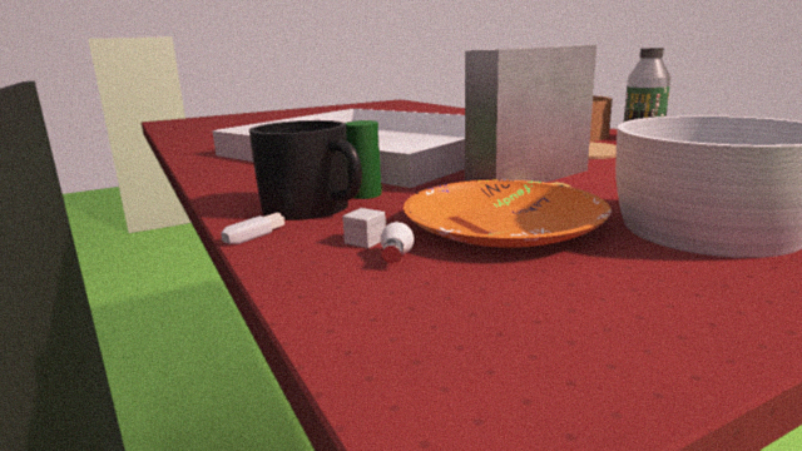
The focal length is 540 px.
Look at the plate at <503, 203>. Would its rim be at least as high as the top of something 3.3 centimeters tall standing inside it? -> nope
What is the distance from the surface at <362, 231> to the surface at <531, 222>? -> around 13.9 centimeters
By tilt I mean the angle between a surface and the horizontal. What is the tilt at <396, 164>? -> around 90°
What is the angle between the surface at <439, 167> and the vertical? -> around 0°
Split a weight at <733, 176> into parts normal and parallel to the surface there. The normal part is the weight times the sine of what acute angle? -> around 2°
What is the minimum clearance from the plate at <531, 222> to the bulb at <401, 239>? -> around 1.0 centimeters
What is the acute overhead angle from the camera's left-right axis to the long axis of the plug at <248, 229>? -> around 52°
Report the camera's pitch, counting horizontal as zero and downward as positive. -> around 18°
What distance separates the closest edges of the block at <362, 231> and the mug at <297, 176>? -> around 4.0 centimeters
